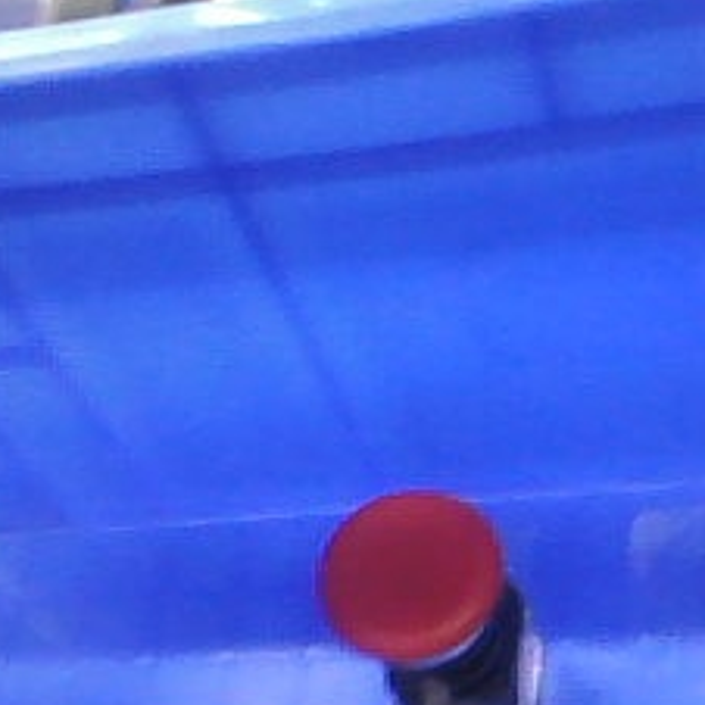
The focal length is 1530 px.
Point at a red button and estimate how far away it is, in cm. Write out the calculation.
Position in the image: (413, 572)
Endpoints: (335, 537), (492, 615)
Size in the image = √((492 - 335)² + (615 - 537)²) = 175 px
Physical size ≈ 3.7 cm
Distance from the camera = focal length · physical size / size in the image = 1530 · 3.7 / 175 = 32.3 cm
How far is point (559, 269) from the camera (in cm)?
32.9
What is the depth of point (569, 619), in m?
0.380
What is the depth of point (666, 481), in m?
0.390
